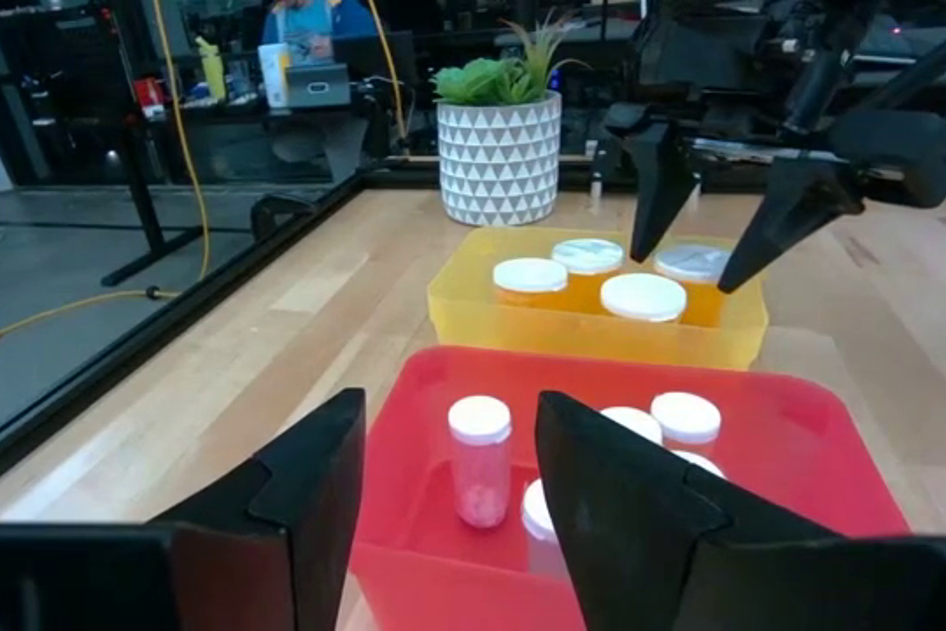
Input: fingertips—the yellow bin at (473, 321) distance? I need it in cm.
Output: 22.9 centimetres
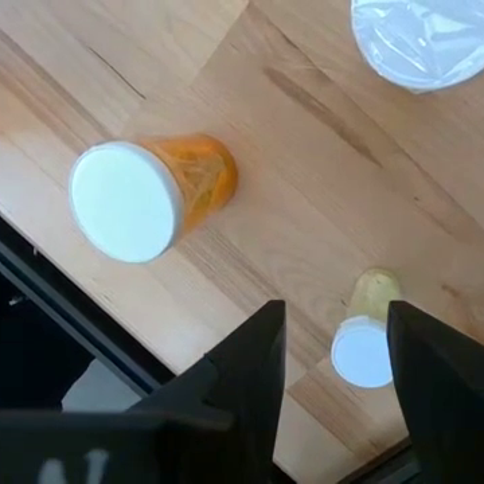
Input: fingertips—the white cap at (124, 190) distance? I need it in cm.
Output: 9.1 centimetres
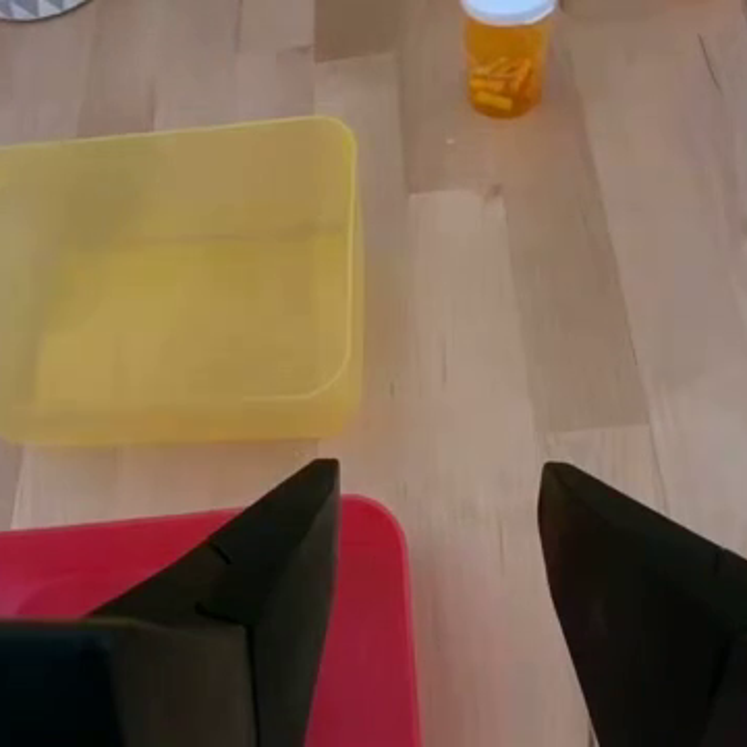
Input: fingertips—the yellow bin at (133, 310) distance? I need it in cm.
Output: 26.4 centimetres
